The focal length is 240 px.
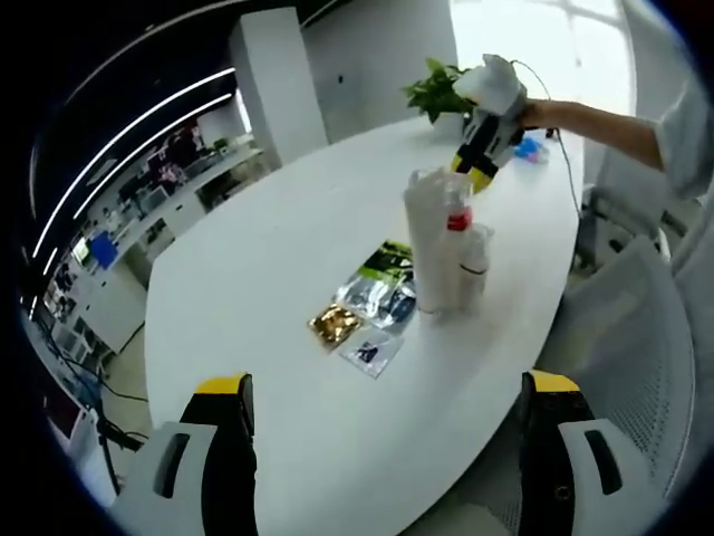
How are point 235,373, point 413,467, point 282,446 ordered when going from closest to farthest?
point 413,467, point 282,446, point 235,373

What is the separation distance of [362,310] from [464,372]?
0.16m

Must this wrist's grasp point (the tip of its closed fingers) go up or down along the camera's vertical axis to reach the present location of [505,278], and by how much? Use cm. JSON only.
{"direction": "up", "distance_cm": 4.5}

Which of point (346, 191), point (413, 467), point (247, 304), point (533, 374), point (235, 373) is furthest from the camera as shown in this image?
point (346, 191)

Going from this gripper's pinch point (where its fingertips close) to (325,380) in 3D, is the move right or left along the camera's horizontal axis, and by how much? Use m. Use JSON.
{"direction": "left", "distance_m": 0.065}

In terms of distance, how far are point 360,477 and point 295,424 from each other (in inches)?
3.90

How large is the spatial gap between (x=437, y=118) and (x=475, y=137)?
67.7cm

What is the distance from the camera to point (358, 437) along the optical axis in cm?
20.9

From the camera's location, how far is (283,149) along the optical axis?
2227 millimetres

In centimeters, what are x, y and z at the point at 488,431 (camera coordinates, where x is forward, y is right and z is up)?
(18.7, 11.1, -16.1)

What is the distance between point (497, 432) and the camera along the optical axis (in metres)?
0.19

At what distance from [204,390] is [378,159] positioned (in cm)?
85.0

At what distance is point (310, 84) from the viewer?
196.4 cm

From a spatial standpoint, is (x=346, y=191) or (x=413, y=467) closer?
(x=413, y=467)

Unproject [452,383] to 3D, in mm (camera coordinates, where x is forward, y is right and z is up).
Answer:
(235, 80, -120)

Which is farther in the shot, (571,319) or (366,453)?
(571,319)

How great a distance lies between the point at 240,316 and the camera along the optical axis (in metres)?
0.36

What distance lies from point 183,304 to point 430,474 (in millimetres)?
590

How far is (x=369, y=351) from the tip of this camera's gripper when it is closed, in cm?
16.3

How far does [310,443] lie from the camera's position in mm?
207

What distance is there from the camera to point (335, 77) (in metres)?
2.19

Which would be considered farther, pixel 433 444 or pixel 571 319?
pixel 571 319

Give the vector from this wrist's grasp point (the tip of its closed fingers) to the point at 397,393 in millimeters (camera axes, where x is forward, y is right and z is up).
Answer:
(115, 22, -81)

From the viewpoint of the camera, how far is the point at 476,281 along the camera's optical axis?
24.3cm

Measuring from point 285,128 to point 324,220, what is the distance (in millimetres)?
2361

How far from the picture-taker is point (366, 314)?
0.32m

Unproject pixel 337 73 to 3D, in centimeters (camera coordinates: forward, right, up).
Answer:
(213.3, -54.3, 254.1)
